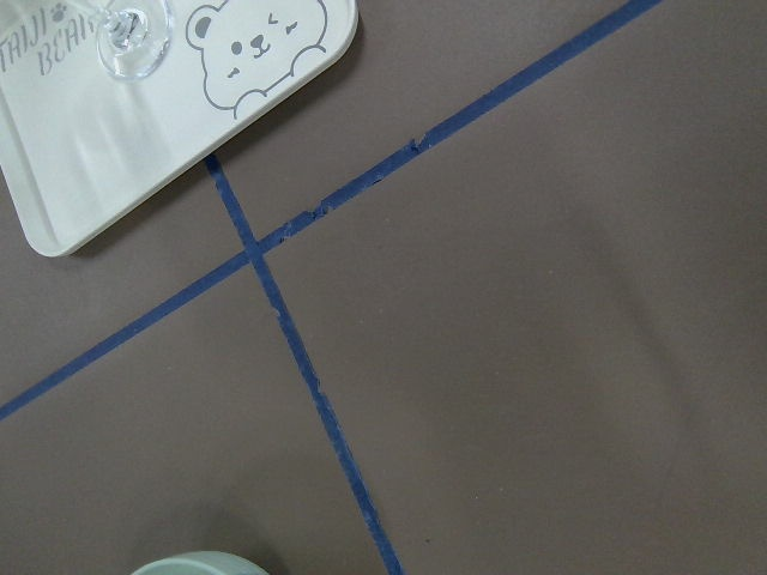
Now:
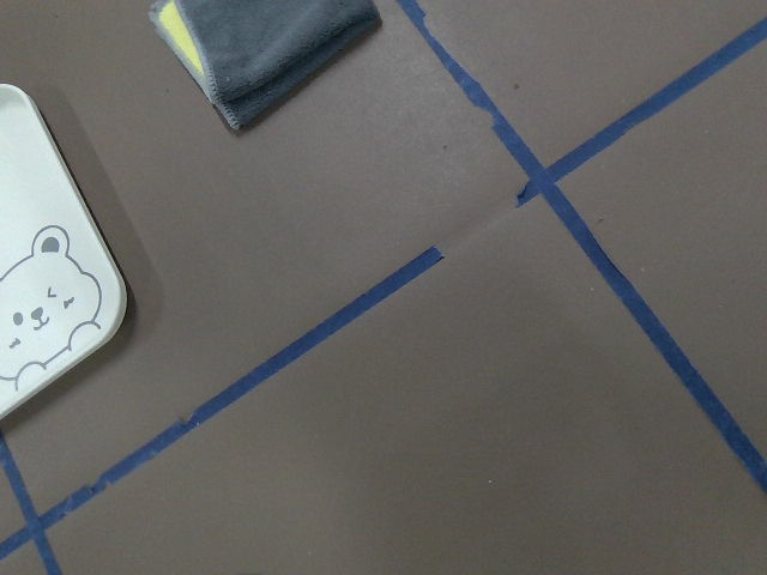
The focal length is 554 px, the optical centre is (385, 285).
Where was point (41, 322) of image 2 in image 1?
[261, 50]
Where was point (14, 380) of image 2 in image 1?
[233, 109]
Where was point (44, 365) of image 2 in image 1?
[265, 93]
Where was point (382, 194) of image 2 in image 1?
out of view
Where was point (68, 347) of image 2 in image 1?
[291, 73]
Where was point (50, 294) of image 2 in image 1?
[272, 20]
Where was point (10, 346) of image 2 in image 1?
[228, 76]
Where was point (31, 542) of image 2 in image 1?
[249, 265]
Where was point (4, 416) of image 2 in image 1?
[222, 145]
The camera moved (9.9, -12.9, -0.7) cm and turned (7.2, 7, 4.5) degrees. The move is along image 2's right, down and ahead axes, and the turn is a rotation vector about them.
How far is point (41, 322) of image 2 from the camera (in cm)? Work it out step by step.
Same point in image 1: (261, 50)
Lens distortion: small
With the camera's turn undone = (261, 50) rotated by (-7.2, -7, -4.5) degrees = (179, 134)
Shift in y = 134 - 322 = -188 px
Pixels from centre = 134 - 285 = -151 px
Depth = (focal length · move down - pixels from centre · move ahead) / shift = (554 · (-12.9) - (-151) · (-0.7)) / (-188) = (-7146.6 - 105.7) / (-188) = -7252.3 / (-188) = 38.6 cm
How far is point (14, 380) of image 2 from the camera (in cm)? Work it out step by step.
Same point in image 1: (233, 109)
Lens distortion: small
With the camera's turn undone = (233, 109) rotated by (-7.2, -7, -4.5) degrees = (152, 192)
Shift in y = 192 - 380 = -188 px
Pixels from centre = 192 - 285 = -93 px
Depth = (focal length · move down - pixels from centre · move ahead) / shift = (554 · (-12.9) - (-93) · (-0.7)) / (-188) = (-7146.6 - 65.1) / (-188) = -7211.7 / (-188) = 38.4 cm
